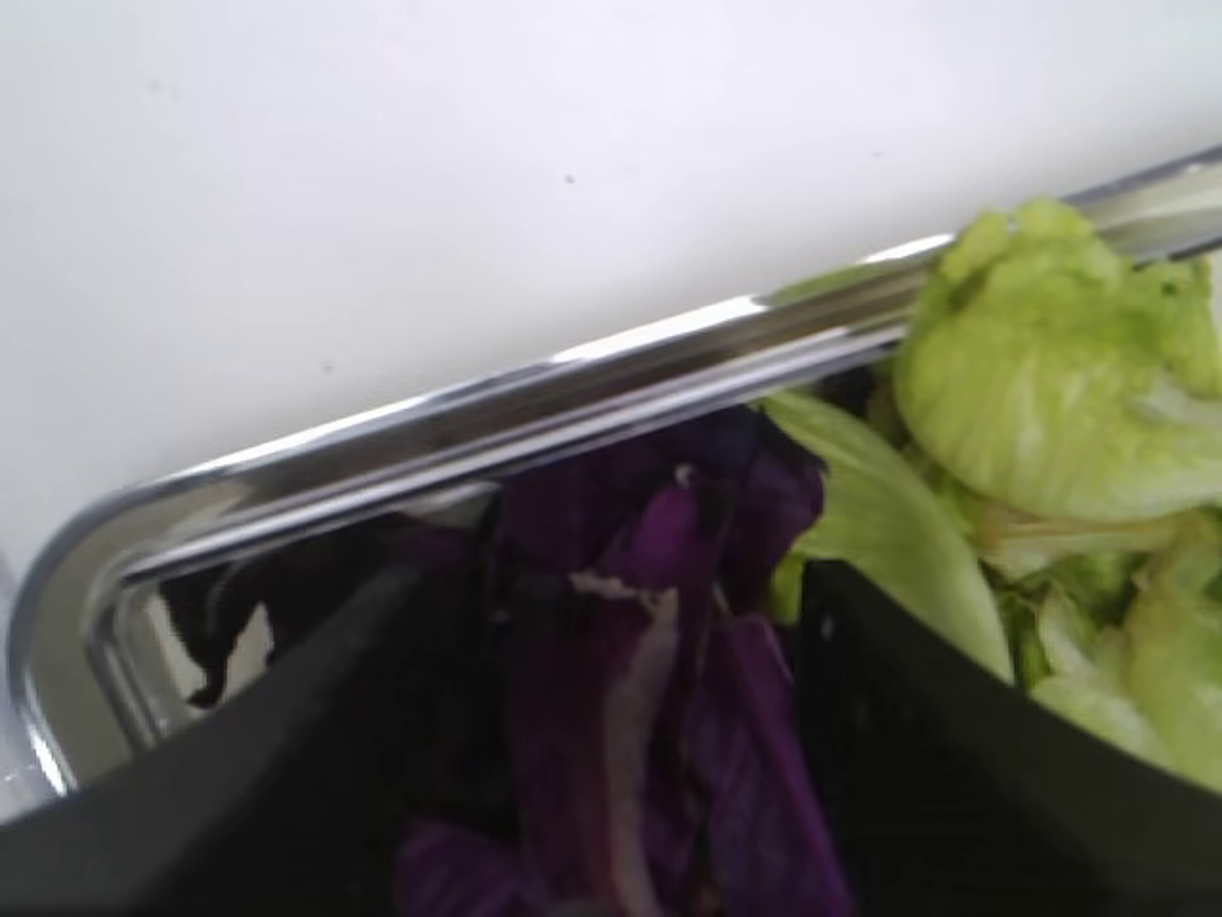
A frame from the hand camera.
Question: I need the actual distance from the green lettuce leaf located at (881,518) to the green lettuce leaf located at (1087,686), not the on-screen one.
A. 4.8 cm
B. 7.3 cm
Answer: A

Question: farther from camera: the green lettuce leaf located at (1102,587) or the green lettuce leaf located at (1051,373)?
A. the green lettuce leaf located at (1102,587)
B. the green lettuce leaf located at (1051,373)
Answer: A

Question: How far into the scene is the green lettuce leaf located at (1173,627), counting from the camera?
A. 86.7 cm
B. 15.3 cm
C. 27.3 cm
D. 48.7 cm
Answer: B

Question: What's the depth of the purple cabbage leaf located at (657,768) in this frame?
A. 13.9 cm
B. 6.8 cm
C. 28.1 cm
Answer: A

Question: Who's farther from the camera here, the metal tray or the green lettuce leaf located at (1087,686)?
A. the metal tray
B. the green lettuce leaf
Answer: B

